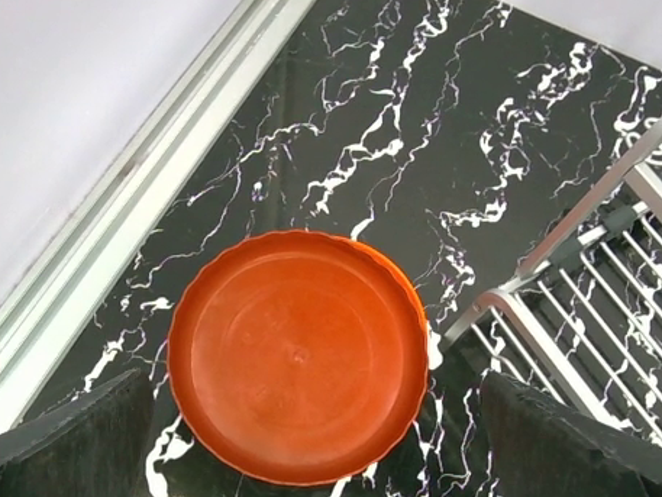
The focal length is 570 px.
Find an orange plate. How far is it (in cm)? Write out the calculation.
Pixel: (299, 361)
Edge pixels: (168, 358), (426, 358)
Size in the image = 426 - 168 = 258 px
True size ≈ 17.8 cm
Distance from the camera = focal length × true size / size in the image = 570 × 17.8 / 258 = 39.3 cm
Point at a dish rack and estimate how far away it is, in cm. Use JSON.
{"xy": [642, 315], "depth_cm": 47.3}
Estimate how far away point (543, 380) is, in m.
0.430
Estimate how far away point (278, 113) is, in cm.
51.1
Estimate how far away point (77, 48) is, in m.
0.407
